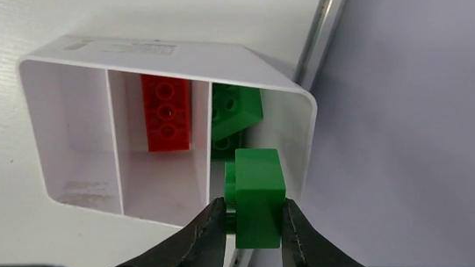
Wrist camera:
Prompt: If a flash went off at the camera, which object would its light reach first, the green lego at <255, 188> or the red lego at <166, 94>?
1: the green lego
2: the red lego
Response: 1

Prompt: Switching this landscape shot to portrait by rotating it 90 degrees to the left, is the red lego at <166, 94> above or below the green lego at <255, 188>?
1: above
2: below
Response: 2

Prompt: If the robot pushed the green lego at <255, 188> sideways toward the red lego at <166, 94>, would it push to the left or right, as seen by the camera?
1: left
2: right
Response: 1

